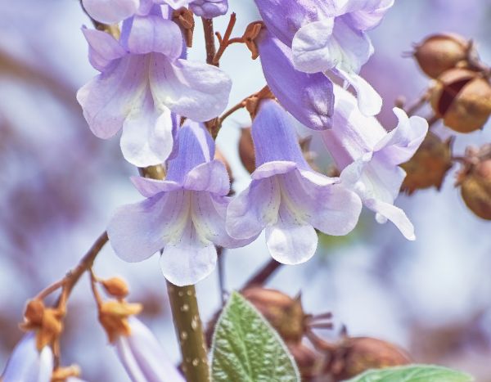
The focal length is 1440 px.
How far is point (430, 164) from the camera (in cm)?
56.0
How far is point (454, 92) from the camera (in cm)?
56.8
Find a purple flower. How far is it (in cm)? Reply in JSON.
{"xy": [289, 195], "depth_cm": 45.0}
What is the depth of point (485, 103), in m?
0.56
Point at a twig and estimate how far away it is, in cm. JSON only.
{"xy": [263, 274], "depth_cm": 56.9}
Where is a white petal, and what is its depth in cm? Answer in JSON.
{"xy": [189, 87], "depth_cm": 42.6}
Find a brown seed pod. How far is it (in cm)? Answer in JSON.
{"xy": [279, 311], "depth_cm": 54.6}
